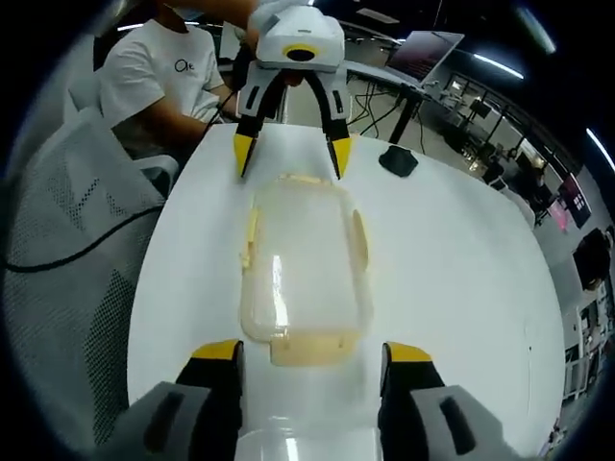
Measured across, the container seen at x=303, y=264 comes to 11.7 centimeters.
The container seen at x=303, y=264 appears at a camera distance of 18.5 centimeters.
